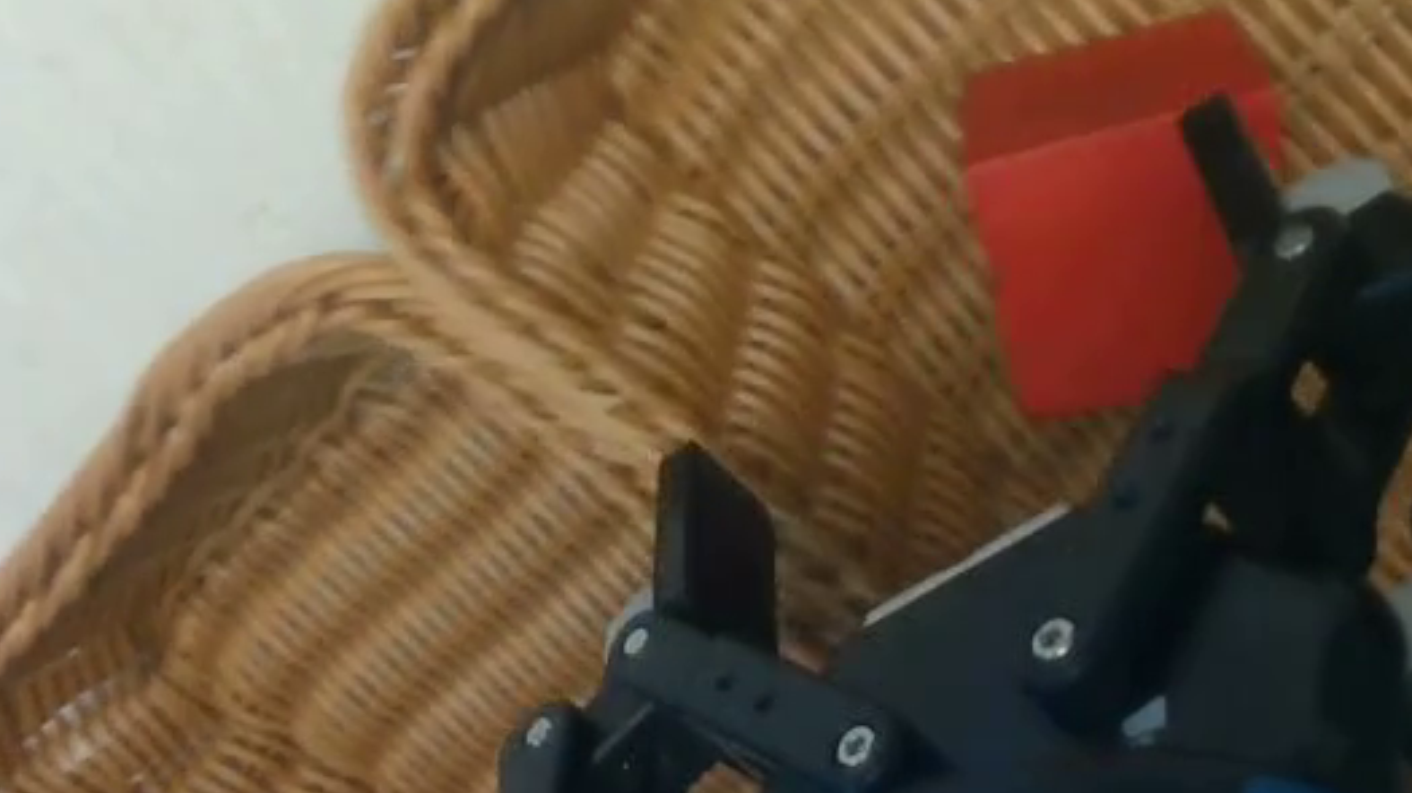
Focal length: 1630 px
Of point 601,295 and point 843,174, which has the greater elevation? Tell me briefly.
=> Of point 601,295 and point 843,174, point 601,295 is higher.
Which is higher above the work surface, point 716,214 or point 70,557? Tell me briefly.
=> Of point 716,214 and point 70,557, point 70,557 is higher.
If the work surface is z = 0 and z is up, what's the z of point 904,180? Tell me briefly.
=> Relative to the work surface, the height of point 904,180 is 1.6 cm.
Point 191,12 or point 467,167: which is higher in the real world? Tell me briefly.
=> Of point 191,12 and point 467,167, point 467,167 is higher.
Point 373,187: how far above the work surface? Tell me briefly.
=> Measured up from the work surface, point 373,187 is at 6.9 cm.
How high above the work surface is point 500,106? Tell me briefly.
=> Relative to the work surface, the height of point 500,106 is 4.8 cm.
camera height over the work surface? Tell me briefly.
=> The lens's height over the work surface is 32.4 cm.
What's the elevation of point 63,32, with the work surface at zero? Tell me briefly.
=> Measured up from the work surface, point 63,32 is at 0.0 cm.
